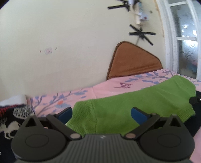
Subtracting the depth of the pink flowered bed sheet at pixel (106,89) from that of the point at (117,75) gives nine centimetres.
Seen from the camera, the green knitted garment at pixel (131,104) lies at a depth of twenty centimetres.
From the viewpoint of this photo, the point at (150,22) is forty-five centimetres away.
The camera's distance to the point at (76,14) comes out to thirty-three centimetres.
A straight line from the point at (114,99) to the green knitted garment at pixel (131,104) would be four centimetres long.
